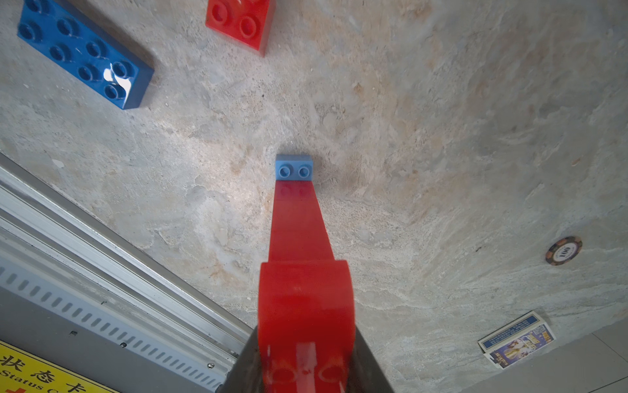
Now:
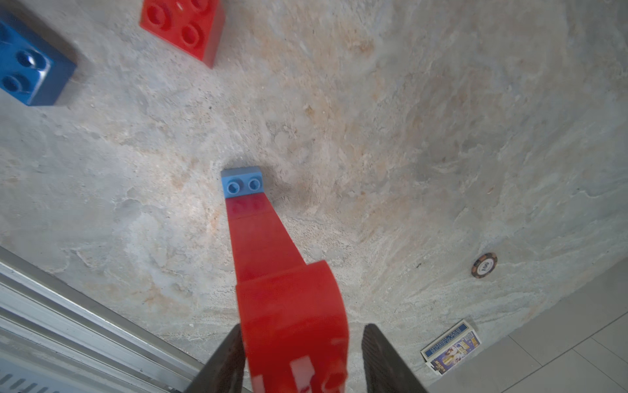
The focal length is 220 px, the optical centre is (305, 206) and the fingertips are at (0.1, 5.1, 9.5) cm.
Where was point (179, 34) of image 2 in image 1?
[239, 28]
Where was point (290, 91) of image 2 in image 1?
[339, 70]
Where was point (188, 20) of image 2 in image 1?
[246, 12]
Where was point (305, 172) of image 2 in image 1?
[354, 153]
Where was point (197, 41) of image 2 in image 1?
[254, 31]
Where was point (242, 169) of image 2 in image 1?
[293, 156]
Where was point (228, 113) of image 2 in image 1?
[279, 99]
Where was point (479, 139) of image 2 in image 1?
[563, 100]
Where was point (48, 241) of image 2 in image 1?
[138, 222]
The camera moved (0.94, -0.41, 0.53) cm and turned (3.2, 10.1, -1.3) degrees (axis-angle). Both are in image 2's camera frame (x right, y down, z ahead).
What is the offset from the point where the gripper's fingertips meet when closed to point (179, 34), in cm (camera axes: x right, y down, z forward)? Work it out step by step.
Match in image 1: (239, 28)
Lens distortion: small
With the camera's turn undone = (239, 28) rotated by (-3.2, -10.1, 1.3) degrees = (202, 34)
Parallax in x = 202 − 179 = 23 px
Pixels from centre = 202 − 305 = -103 px
Depth = (focal length × move right − pixels from centre × move ahead) ÷ parallax = (220 × 0.94 − (-103) × 0.53) ÷ 23 = (206.8 − (-54.59)) ÷ 23 = 261.39 ÷ 23 = 11.4 cm
Right of the camera ≈ -6.5 cm
Down from the camera ≈ -8.3 cm
Offset = (right, down, depth) − fingertips = (-6.5, -8.3, 11.4) − (0.1, 5.1, 9.5) = (-6.6, -13.4, 1.9) cm
Is that point where the fingertips would close? no
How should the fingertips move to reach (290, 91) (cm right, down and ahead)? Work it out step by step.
Match in image 1: (339, 70)
Lens distortion: small
With the camera's turn undone = (339, 70) rotated by (-3.2, -10.1, 1.3) degrees = (302, 88)
Parallax in x = 302 − 290 = 12 px
Pixels from centre = 302 − 305 = -3 px
Depth = (focal length × move right − pixels from centre × move ahead) ÷ parallax = (220 × 0.94 − (-3) × 0.53) ÷ 12 = (206.8 − (-1.59)) ÷ 12 = 208.39 ÷ 12 = 17.4 cm
Right of the camera ≈ -1.1 cm
Down from the camera ≈ -8.5 cm
Offset = (right, down, depth) − fingertips = (-1.1, -8.5, 17.4) − (0.1, 5.1, 9.5) = (-1.2, -13.6, 7.9) cm
Is that point where the fingertips would close? no
